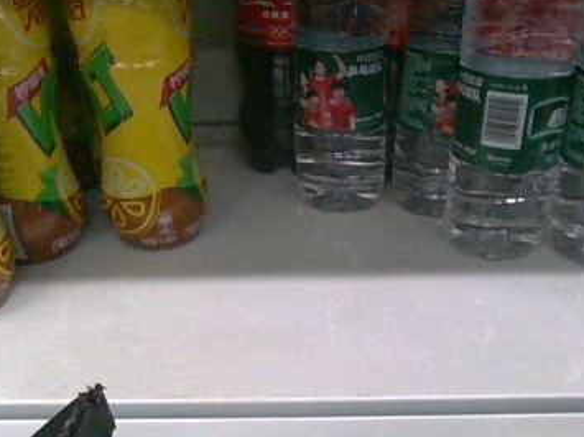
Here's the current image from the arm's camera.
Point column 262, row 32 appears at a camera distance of 47.9 centimeters.
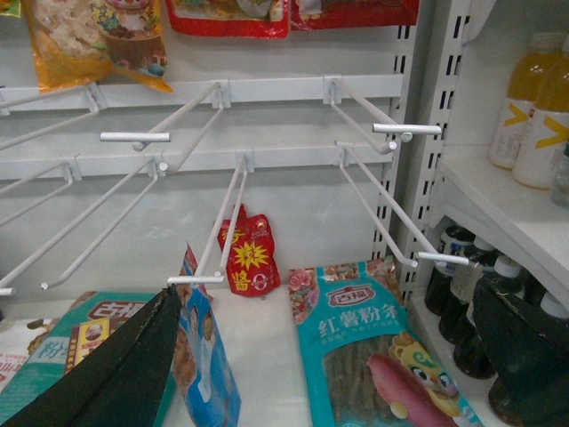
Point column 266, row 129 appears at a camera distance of 52.5 centimeters.
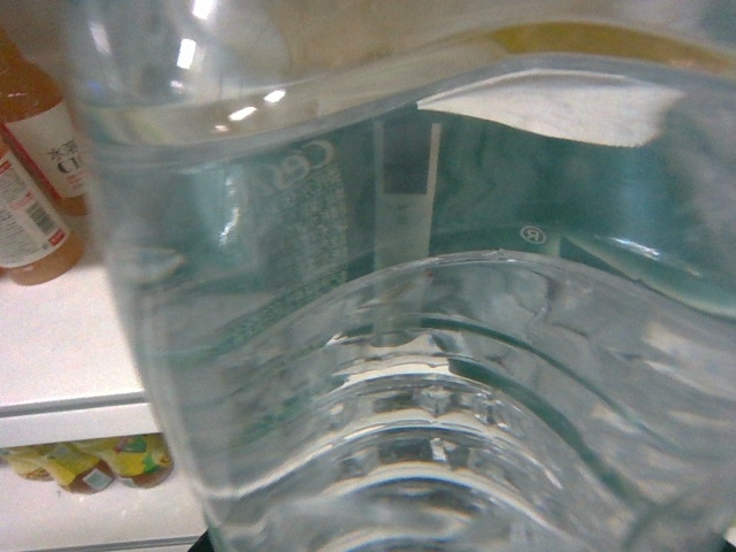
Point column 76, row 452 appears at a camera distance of 51.9 centimeters.
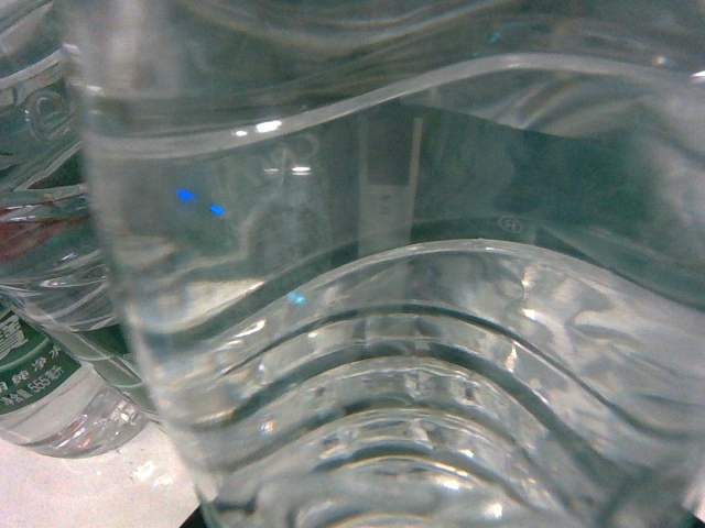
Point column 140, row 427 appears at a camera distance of 20.7 centimeters.
